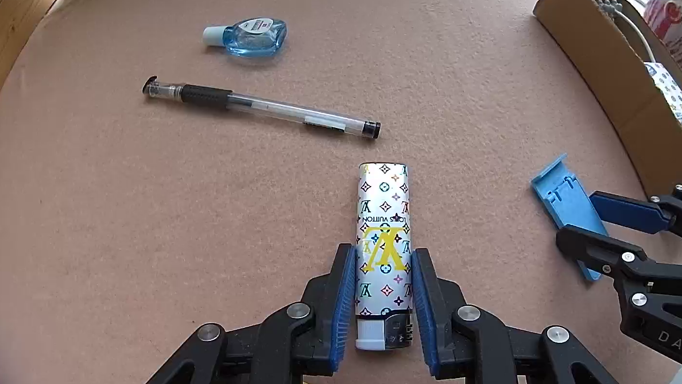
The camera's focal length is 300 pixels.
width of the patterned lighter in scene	21 mm
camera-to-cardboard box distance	185 mm
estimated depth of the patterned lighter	107 mm
